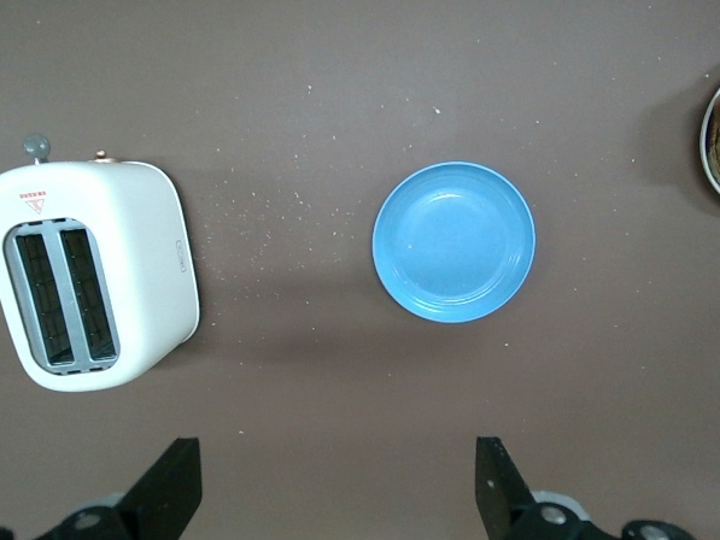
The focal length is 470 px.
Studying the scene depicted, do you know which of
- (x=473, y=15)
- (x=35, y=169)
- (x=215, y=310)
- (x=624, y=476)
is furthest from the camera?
(x=624, y=476)

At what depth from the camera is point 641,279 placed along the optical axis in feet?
1.956

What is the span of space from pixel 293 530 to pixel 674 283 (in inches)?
24.68

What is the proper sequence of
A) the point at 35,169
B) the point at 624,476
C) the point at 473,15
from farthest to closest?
the point at 624,476, the point at 473,15, the point at 35,169

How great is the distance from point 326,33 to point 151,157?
0.847ft

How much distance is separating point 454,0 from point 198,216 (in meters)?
0.399

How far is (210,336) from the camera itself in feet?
2.028

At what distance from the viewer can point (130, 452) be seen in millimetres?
652

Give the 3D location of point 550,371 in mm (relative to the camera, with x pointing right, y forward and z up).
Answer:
(257, 622, -137)

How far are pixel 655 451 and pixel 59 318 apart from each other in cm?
76.2

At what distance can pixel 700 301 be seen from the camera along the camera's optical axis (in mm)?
601

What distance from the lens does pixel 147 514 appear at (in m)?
0.116

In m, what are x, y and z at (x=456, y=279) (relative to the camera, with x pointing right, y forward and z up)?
(0.122, 0.591, -0.011)

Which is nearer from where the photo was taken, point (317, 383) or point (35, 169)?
point (35, 169)

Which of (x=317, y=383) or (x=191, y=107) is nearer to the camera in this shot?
(x=191, y=107)

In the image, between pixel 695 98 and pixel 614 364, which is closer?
pixel 695 98

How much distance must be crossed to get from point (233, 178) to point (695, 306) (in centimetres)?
62.0

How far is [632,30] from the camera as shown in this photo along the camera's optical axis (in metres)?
0.539

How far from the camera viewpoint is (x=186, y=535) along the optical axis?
678mm

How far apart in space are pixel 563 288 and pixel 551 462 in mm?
251

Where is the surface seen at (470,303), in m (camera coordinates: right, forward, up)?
(0.141, 0.591, -0.042)

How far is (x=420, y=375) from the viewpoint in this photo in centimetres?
62.5

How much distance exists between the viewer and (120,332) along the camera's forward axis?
1.466 ft
